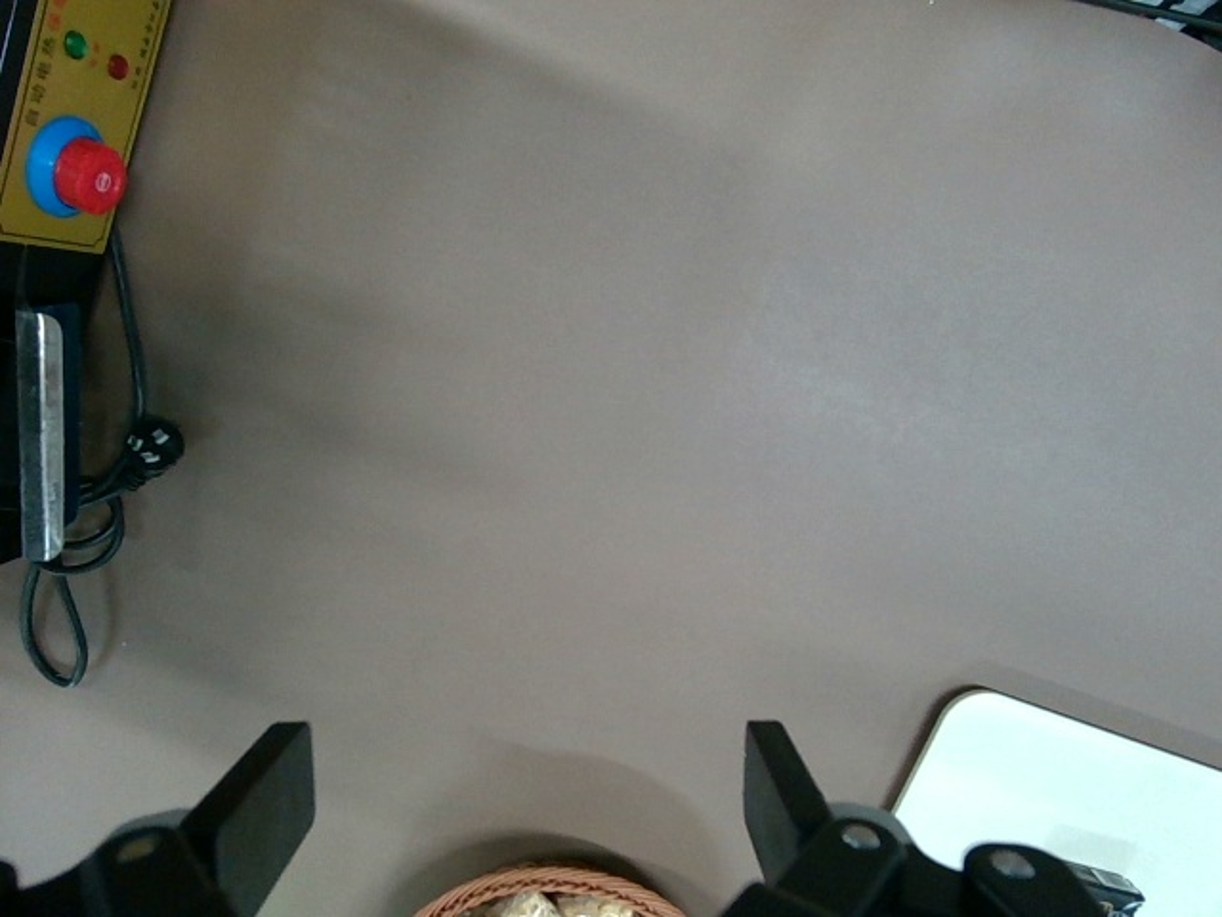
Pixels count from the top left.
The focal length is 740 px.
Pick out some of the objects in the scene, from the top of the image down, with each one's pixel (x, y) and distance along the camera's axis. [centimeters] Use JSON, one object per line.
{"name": "yellow control box", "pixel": [92, 62], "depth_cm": 42.7}
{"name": "brown wicker basket", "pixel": [527, 877], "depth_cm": 52.9}

